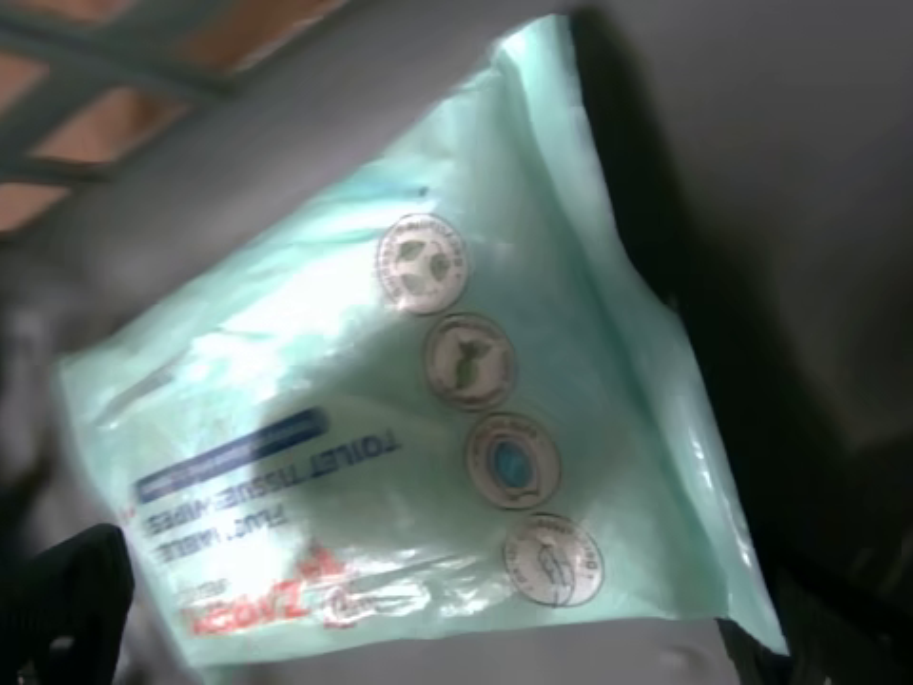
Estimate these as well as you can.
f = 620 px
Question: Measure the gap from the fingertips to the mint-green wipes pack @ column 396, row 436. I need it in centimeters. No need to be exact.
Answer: 2

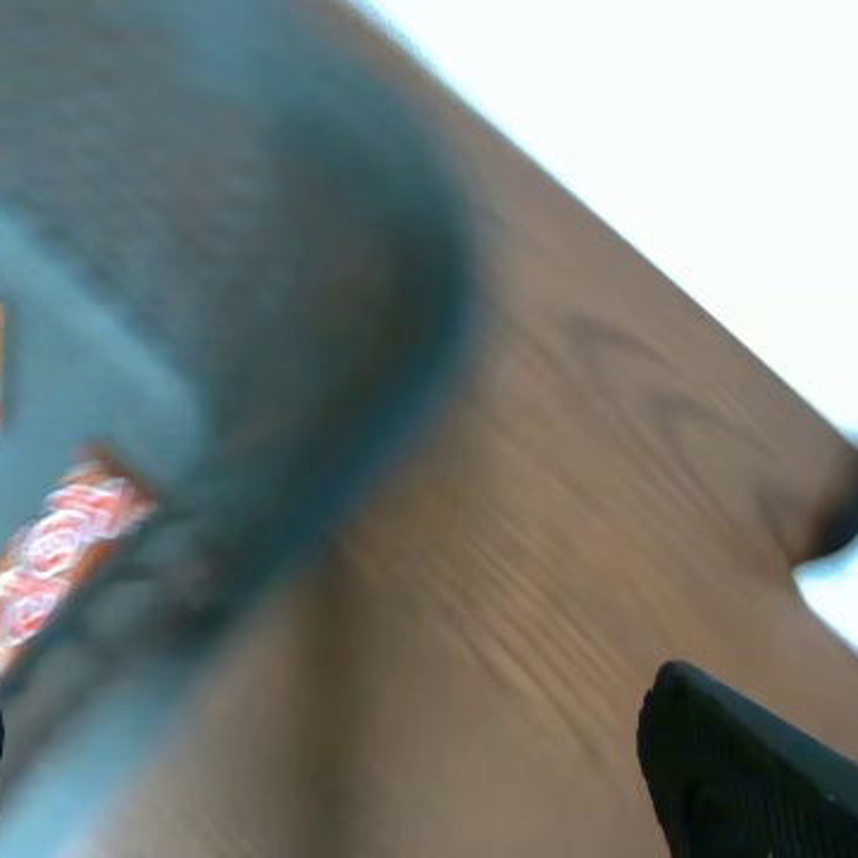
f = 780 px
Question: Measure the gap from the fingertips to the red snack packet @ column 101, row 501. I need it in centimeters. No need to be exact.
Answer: 34

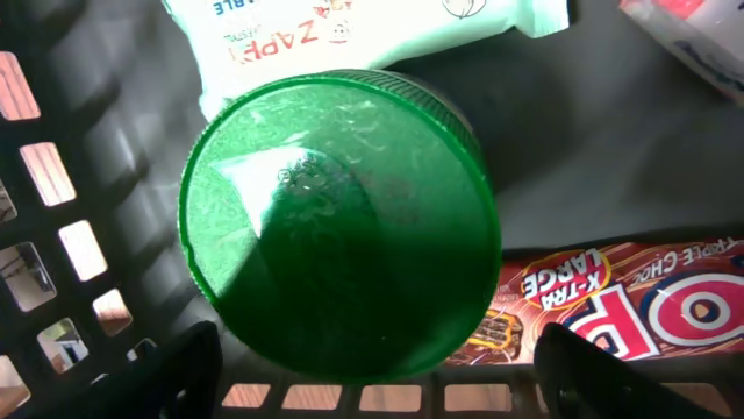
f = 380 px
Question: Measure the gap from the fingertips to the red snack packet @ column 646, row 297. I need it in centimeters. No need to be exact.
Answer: 11

